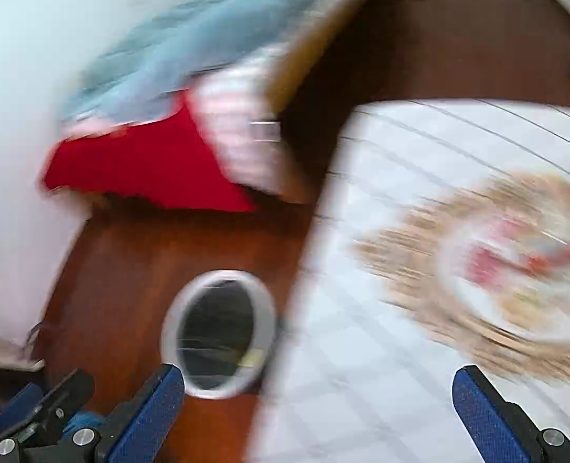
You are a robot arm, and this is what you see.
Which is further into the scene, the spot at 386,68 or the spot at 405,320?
the spot at 386,68
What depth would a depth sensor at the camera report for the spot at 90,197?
1718 mm
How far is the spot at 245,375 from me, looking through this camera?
498 mm
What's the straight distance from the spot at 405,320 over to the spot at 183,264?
998 mm
